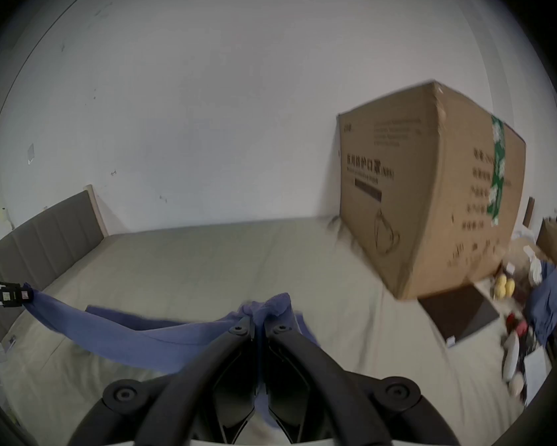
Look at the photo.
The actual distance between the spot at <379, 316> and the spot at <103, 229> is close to 154.6 centimeters.
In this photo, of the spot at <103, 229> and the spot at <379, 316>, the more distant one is the spot at <103, 229>.
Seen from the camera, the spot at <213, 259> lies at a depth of 62.3 centimeters.
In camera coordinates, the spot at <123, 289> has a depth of 45.9 centimeters.
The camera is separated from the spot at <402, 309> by 36.4 centimeters.
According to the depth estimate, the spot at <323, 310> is 39.6 centimeters from the camera.
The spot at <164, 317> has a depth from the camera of 37.4 centimeters.
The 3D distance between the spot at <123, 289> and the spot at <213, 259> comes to 34.4 centimeters.
